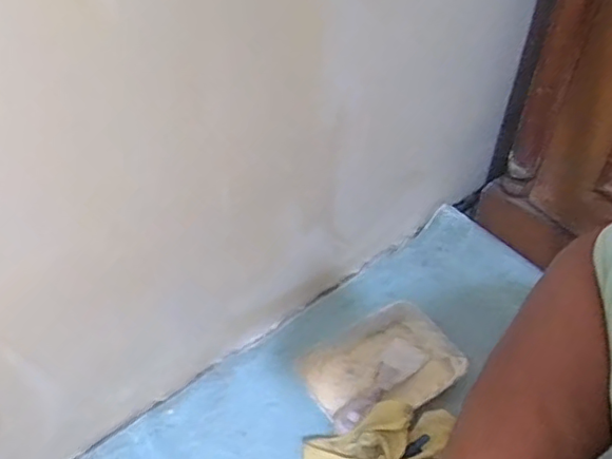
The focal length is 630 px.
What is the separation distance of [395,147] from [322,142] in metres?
0.12

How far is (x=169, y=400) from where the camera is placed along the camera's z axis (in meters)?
0.71

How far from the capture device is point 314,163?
68.9 cm

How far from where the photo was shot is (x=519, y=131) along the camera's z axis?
753mm

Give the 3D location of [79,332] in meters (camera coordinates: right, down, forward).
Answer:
(-0.200, 0.091, 0.557)

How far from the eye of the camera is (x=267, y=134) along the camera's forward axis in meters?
0.64

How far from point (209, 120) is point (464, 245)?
0.44m

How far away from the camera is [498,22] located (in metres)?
0.66

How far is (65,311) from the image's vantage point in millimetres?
533

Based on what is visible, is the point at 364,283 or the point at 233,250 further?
the point at 364,283

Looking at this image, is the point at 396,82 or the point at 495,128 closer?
the point at 396,82

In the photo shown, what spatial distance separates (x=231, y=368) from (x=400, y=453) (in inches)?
9.01

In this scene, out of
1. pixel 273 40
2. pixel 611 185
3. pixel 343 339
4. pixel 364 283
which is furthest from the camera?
pixel 364 283

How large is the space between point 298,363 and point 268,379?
3.8cm

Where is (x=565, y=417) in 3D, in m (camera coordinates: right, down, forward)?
(0.128, 0.093, 0.316)

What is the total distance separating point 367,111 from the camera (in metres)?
0.70

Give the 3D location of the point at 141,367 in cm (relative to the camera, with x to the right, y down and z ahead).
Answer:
(-17.0, 14.3, 65.2)

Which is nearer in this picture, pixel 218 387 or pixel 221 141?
pixel 221 141

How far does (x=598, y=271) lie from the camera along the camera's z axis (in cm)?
33.7

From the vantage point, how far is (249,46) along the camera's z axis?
58.0 cm

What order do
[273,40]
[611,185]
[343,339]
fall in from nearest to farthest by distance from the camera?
[273,40], [611,185], [343,339]

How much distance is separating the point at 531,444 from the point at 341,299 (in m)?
0.51

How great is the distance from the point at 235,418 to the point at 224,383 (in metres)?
0.04
